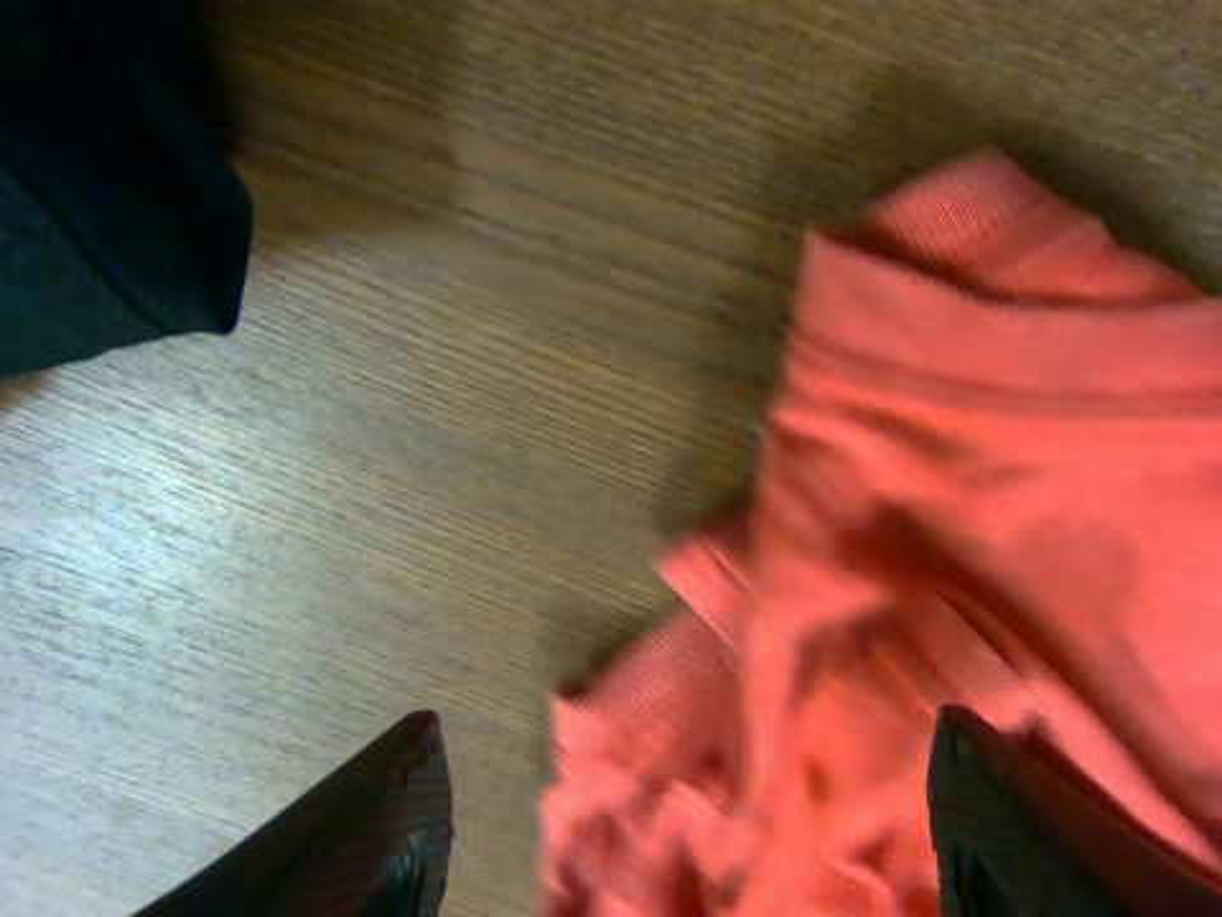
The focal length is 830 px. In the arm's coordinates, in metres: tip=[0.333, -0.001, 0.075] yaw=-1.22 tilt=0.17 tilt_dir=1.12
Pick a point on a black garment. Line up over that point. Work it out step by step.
Black garment: at (62, 192)
Spot straight below the gripper: (741, 490)
Gap right in the image ~ -0.097 m
Gap up in the image ~ 0.060 m
Image right, in the arm's axes = (cos(yaw), sin(yaw)) = (cos(-1.22), sin(-1.22)) = (0.344, -0.939)
Image up, in the arm's axes = (-sin(yaw), cos(yaw)) = (0.939, 0.344)
Move = gap right * image right + gap up * image up = -0.097 * (0.344, -0.939) + 0.060 * (0.939, 0.344) = (0.023, 0.112) m
New position = tip + move = (0.333, -0.001) + (0.023, 0.112) = (0.356, 0.111) m
Distance to move = sqrt(0.023**2 + 0.112**2) = 0.114 m
Lined up already (within 0.02 m)? 0.114 >= 0.02, so no
